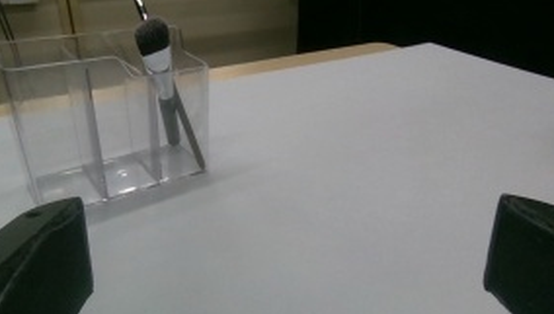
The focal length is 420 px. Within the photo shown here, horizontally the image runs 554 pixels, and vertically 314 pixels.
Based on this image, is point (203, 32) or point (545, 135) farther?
point (203, 32)

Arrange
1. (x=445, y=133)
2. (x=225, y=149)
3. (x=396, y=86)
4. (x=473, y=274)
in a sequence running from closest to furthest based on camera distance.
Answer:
(x=473, y=274) < (x=225, y=149) < (x=445, y=133) < (x=396, y=86)

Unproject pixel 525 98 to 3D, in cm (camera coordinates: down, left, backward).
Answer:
(-6.9, -29.8, -53.7)

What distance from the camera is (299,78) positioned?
1.793ft

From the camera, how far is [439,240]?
11.16 inches

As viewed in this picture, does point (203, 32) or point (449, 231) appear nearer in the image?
point (449, 231)

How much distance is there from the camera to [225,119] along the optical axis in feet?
1.383

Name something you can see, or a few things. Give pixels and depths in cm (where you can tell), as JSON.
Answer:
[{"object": "makeup brush", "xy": [157, 69], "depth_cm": 27.7}, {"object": "clear plastic organizer", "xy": [98, 127]}]

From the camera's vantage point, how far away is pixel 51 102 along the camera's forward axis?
0.779 feet

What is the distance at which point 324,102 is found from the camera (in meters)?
0.482

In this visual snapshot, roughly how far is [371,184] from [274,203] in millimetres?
84

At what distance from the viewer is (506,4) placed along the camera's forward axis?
1.143 metres

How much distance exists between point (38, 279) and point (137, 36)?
205 mm

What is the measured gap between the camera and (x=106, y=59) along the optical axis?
0.808 feet

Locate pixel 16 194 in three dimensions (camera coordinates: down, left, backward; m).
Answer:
(0.026, 0.187, -0.288)

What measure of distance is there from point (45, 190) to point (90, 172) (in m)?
0.029

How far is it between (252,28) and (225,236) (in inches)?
68.54

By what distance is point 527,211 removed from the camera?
0.276 feet
